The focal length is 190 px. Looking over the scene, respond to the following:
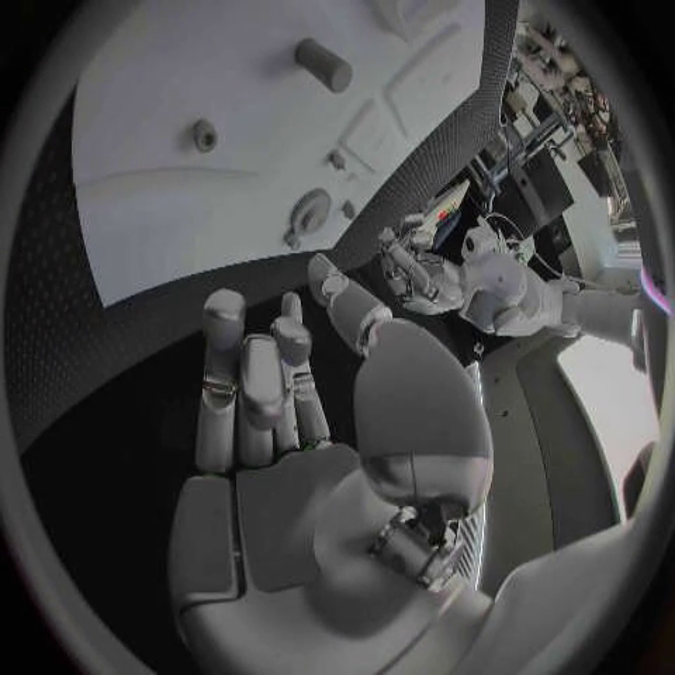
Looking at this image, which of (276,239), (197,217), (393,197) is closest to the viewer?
(197,217)

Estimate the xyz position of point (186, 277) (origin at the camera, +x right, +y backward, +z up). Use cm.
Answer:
(-16.3, -17.0, 5.3)

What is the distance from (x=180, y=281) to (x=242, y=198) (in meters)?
0.10

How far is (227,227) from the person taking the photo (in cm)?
15.9

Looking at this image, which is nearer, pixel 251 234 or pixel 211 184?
pixel 211 184

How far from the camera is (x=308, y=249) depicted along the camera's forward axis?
0.33 m

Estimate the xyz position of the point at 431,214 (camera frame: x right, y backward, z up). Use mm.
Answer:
(701, -1133, 700)

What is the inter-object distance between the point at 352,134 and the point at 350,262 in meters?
0.43

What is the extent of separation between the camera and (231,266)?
0.22 meters

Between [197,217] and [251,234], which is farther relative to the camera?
[251,234]

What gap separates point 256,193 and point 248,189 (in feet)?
0.04

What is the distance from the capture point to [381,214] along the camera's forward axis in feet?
1.36

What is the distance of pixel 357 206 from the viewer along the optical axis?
30.6 centimetres

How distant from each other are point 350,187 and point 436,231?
1.66 m

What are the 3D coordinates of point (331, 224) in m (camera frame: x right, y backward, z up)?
(-0.002, -0.304, 0.156)

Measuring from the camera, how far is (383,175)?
26.4 cm

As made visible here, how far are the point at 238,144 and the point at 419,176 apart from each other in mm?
415

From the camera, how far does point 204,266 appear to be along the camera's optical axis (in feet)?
0.58

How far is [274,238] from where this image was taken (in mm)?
232

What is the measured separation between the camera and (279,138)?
11.3 centimetres

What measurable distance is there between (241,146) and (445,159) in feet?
1.57

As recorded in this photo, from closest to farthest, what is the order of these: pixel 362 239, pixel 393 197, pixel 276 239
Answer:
pixel 276 239
pixel 393 197
pixel 362 239
